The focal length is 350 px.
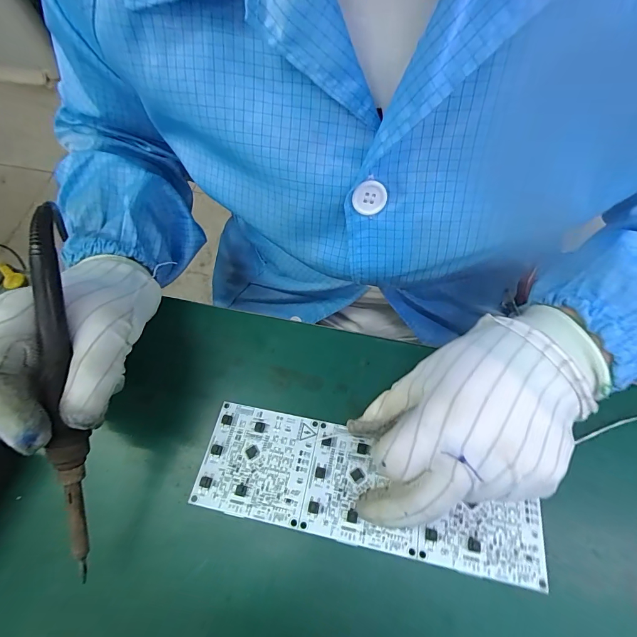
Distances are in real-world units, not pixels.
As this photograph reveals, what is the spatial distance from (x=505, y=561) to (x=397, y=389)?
0.111 m

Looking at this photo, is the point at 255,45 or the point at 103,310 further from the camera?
the point at 103,310

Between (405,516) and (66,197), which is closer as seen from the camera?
(405,516)

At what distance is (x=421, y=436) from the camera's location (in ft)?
0.581

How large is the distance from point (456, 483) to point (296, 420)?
112mm

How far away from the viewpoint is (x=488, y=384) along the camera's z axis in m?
0.181

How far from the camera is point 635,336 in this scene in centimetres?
18.3

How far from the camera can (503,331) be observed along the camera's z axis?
0.662ft

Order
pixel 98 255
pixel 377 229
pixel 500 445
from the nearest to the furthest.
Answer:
pixel 500 445 → pixel 377 229 → pixel 98 255

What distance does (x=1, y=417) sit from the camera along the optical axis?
6.73 inches

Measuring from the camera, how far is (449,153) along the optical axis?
7.11 inches

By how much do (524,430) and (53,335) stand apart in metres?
0.248

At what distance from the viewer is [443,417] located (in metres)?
0.176

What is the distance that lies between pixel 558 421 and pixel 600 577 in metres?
0.102

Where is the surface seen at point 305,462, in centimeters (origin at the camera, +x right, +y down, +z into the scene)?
(-0.8, 9.5, 23.3)

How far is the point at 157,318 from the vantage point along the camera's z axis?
0.896 ft

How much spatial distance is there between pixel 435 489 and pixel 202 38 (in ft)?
0.842

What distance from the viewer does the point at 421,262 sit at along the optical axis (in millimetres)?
226

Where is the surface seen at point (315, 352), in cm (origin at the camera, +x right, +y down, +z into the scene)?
(-0.3, 2.6, 26.9)

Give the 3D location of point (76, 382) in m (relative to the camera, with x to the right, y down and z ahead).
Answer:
(-0.127, 0.034, 0.185)

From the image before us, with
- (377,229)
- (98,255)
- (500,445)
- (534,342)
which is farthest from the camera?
(98,255)

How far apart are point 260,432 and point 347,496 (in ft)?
0.228
